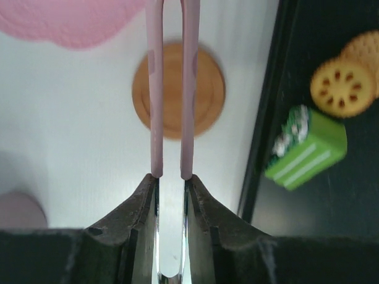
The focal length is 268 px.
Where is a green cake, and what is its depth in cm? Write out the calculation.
Location: (307, 149)
Opposite edges: (277, 138), (332, 165)
Span in pixels = √((332 − 277)² + (165 − 138)²) = 61 px
Actual span ≈ 4.6 cm
Depth = focal length × actual span ÷ span in pixels = 268 × 4.6 ÷ 61 = 20.2 cm
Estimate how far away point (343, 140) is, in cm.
19.5
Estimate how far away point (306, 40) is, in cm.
21.9
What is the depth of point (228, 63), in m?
0.238
